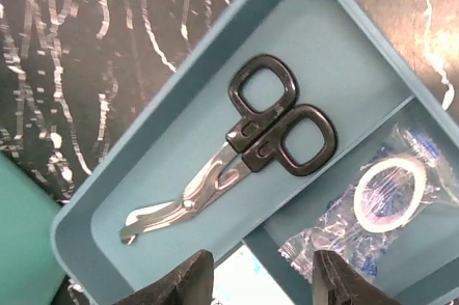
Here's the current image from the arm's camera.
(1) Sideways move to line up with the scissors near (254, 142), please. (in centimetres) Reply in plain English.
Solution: The left-right offset of the scissors near (254, 142) with respect to the end effector is 0.5cm to the left.
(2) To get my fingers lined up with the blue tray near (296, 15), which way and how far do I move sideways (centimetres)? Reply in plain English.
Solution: Taken left-right from the claw, the blue tray near (296, 15) is located 1.6cm to the right.
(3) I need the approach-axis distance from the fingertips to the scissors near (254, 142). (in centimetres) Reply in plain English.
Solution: The forward distance from the fingertips along the gripper's axis to the scissors near (254, 142) is 7.7cm.
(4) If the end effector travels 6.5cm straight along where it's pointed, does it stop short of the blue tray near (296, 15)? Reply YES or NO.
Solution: YES
